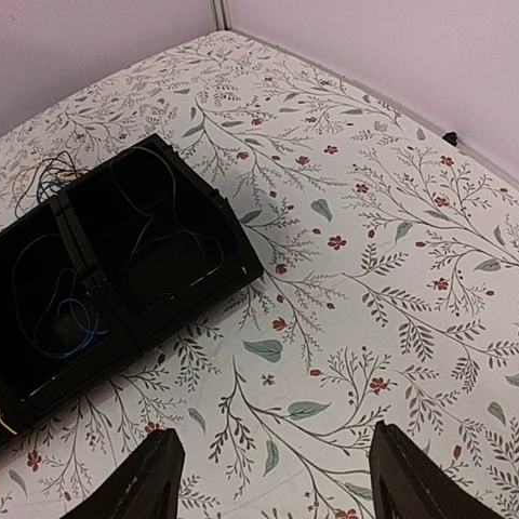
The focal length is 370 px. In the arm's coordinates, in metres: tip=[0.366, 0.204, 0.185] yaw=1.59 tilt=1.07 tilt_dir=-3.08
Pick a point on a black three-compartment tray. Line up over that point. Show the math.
Black three-compartment tray: at (68, 296)
Where the gripper would land: (292, 472)
Gap right in the image ≈ -0.219 m
Gap up in the image ≈ 0.156 m
Image right, in the arm's axes = (cos(yaw), sin(yaw)) = (cos(1.59), sin(1.59)) = (-0.019, 1.000)
Image up, in the arm's axes = (-sin(yaw), cos(yaw)) = (-1.000, -0.019)
Move = gap right * image right + gap up * image up = -0.219 * (-0.019, 1.000) + 0.156 * (-1.000, -0.019) = (-0.152, -0.222) m
Goal = tip + move = (0.366, 0.204) + (-0.152, -0.222) = (0.214, -0.018) m
Length of the move = sqrt((-0.152)^2 + (-0.222)^2) = 0.269 m
Lined up to begin with (within 0.02 m)? 0.269 >= 0.02, so no
